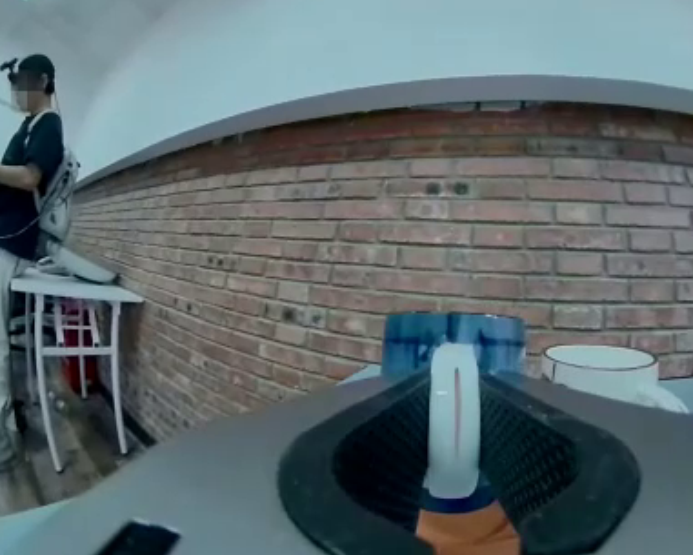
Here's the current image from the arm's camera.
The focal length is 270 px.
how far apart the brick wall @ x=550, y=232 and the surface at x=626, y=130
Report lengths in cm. Approximately 35.1 centimeters.
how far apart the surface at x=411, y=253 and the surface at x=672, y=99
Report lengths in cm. Approximately 73.6 centimeters.
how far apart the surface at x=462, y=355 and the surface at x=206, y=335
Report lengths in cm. Approximately 104.3 centimeters.
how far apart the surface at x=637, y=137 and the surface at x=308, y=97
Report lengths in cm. Approximately 86.5 centimeters.
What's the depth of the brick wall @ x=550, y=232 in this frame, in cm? Close to 47.0 centimeters.
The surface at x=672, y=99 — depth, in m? It's roughly 0.237 meters from the lens.
